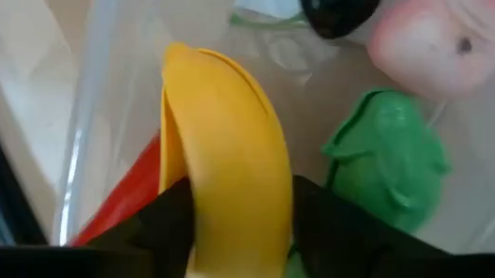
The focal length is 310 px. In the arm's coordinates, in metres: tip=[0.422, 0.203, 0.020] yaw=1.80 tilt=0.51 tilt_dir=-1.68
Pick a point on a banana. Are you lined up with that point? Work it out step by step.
Banana: at (228, 170)
Spot straight below the gripper: (245, 188)
Offset right in the image: about 0.004 m
Offset up in the image: about 0.013 m
Image right, in the arm's axes = (cos(yaw), sin(yaw)) = (cos(1.80), sin(1.80)) = (-0.227, 0.974)
Image up, in the arm's axes = (-sin(yaw), cos(yaw)) = (-0.974, -0.227)
Move = offset right * image right + offset up * image up = 0.004 * (-0.227, 0.974) + 0.013 * (-0.974, -0.227) = (-0.014, 0.001) m
Goal = tip + move = (0.422, 0.203) + (-0.014, 0.001) = (0.408, 0.204) m
Distance to move = sqrt((-0.014)^2 + 0.001^2) = 0.014 m
Lined up (within 0.02 m)? 0.014 < 0.02, so yes
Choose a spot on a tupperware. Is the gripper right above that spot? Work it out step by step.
Tupperware: at (116, 68)
Spot straight below the gripper: (245, 188)
Offset right in the image: about -0.077 m
Offset up in the image: about 0.045 m
Image right, in the arm's axes = (cos(yaw), sin(yaw)) = (cos(1.80), sin(1.80)) = (-0.227, 0.974)
Image up, in the arm's axes = (-sin(yaw), cos(yaw)) = (-0.974, -0.227)
Move = offset right * image right + offset up * image up = -0.077 * (-0.227, 0.974) + 0.045 * (-0.974, -0.227) = (-0.026, -0.085) m
Goal = tip + move = (0.422, 0.203) + (-0.026, -0.085) = (0.396, 0.118) m
Distance to move = sqrt((-0.026)^2 + (-0.085)^2) = 0.089 m
Lined up (within 0.02 m)? 0.089 >= 0.02, so no
